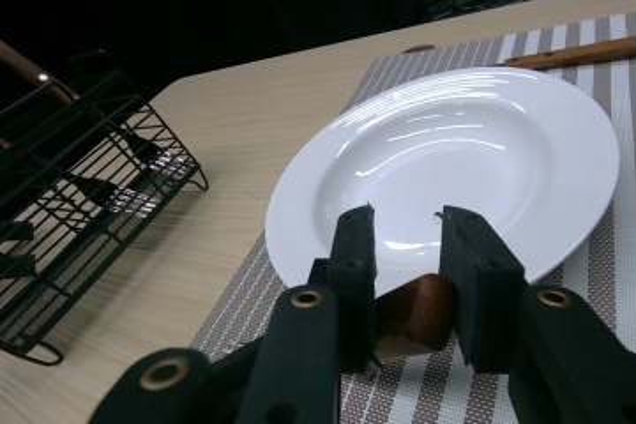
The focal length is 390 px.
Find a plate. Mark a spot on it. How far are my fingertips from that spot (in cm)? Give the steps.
Where the fingertips would meet: at (404, 234), depth ≈ 11.2 cm
Plate: at (488, 140), depth ≈ 26.9 cm
Ahead = object depth - fingertip depth = 26.9 - 11.2 = 15.7 cm
Right of the fingertips ≈ 7.1 cm
Down from the fingertips ≈ -5.6 cm
Total distance = √(ahead² + right² + down²) = √(15.7² + 7.1² + (-5.6)²) = 18.1 cm
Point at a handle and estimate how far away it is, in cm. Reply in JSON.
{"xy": [620, 48], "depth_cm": 28.7}
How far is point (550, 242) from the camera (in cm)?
17.3
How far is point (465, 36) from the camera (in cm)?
42.2
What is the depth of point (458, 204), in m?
0.246
